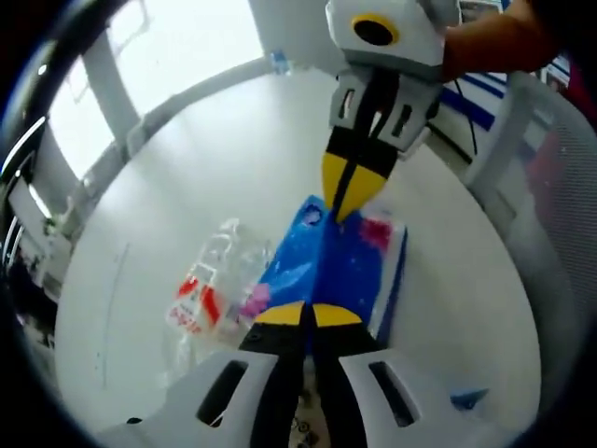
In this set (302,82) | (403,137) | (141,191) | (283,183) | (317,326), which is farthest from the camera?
(302,82)

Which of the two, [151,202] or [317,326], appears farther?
[151,202]

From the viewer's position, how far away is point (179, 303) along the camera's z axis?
0.390ft

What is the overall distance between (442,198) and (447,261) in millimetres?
86

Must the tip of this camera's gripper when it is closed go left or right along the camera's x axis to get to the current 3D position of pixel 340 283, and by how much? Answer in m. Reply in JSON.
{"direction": "right", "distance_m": 0.028}

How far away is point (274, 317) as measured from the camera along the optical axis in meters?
0.089

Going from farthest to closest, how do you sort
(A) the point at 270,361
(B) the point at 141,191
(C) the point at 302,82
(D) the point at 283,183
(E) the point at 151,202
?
(C) the point at 302,82, (B) the point at 141,191, (E) the point at 151,202, (D) the point at 283,183, (A) the point at 270,361

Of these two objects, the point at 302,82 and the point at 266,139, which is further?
the point at 302,82

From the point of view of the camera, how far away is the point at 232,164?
1.099 ft

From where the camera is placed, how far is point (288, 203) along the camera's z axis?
239mm

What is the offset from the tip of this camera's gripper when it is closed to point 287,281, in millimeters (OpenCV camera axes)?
(-11, -6, 13)

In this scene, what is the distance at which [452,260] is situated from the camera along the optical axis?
0.487 ft

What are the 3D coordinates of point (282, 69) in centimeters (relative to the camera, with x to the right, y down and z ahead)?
(-16.6, -102.4, 106.4)

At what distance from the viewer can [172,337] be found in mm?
148

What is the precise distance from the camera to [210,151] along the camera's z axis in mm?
409

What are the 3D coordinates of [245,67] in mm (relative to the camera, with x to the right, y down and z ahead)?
(-637, -1589, 1554)

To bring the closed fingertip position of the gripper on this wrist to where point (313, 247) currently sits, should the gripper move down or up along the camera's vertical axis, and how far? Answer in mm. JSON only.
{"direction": "up", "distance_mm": 29}

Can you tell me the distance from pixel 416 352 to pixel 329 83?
81.4cm

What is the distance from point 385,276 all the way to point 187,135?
0.745 meters

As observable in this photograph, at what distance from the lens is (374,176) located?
4.98 inches

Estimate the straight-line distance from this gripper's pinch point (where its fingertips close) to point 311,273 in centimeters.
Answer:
1.8

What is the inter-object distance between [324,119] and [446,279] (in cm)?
37.6

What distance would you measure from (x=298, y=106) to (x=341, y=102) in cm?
41.4

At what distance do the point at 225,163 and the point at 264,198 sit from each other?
0.517ft

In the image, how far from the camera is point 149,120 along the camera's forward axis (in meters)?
1.675

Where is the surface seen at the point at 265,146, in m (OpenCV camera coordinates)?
(-0.078, -0.140, 0.354)

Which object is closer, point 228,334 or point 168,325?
point 228,334
